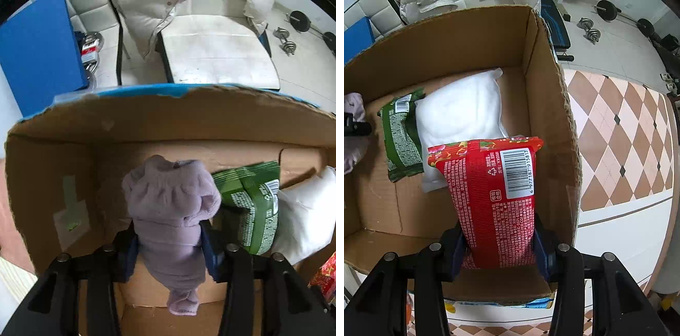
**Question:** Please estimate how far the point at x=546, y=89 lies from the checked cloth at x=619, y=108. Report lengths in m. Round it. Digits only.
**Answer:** 0.19

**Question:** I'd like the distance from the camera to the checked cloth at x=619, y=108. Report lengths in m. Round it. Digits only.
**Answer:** 0.22

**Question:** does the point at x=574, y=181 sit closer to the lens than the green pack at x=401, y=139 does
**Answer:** Yes.

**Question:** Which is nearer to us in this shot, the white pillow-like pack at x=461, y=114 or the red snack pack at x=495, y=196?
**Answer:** red snack pack

